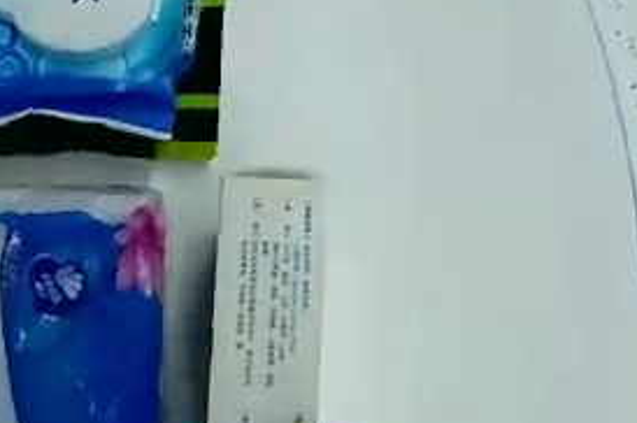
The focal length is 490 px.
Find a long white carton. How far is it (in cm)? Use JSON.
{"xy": [263, 352], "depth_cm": 11.9}
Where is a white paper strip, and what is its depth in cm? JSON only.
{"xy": [624, 73], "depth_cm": 24.9}
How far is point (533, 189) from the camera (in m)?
0.21
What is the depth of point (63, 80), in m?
0.15
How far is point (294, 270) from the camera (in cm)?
12.5
